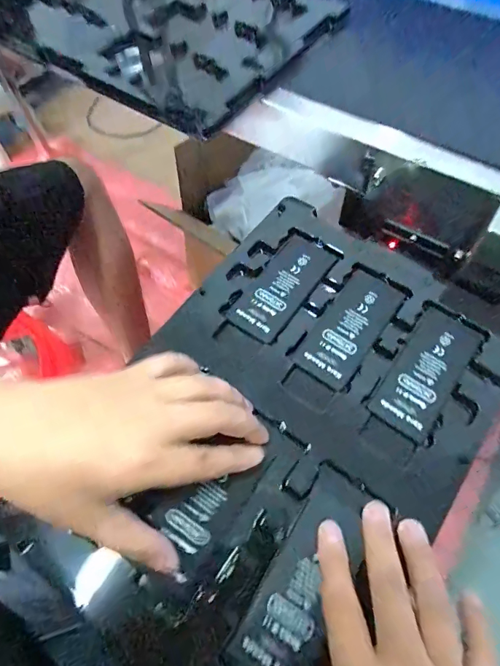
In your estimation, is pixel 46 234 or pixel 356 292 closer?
pixel 356 292

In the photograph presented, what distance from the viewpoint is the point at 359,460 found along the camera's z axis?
275 millimetres

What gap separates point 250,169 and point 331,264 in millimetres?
639

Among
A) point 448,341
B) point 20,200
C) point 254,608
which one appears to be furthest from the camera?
point 20,200

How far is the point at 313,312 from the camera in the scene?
32.9 cm

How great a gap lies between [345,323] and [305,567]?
16.6cm

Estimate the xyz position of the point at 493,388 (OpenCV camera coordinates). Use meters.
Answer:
(0.169, 0.038, 0.295)

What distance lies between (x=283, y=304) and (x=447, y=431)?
0.477ft

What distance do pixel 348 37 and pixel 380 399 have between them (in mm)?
340

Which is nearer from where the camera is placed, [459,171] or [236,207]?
[459,171]

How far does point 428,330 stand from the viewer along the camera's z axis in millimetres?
318

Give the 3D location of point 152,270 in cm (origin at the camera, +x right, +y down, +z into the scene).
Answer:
(-27.1, -17.4, 118.9)

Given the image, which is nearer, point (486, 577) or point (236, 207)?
point (236, 207)

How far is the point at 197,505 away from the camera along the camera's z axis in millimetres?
260

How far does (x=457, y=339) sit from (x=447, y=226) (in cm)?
10.4

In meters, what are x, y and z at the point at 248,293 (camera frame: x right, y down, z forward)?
(-0.001, -0.031, 0.335)

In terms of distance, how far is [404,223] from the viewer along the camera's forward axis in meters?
0.370

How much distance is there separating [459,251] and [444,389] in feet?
0.440

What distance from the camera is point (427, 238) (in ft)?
1.211

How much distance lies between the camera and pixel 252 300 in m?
0.332

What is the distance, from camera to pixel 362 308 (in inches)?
12.91

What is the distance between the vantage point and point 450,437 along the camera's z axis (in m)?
0.279

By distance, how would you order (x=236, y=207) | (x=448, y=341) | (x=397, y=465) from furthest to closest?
(x=236, y=207), (x=448, y=341), (x=397, y=465)
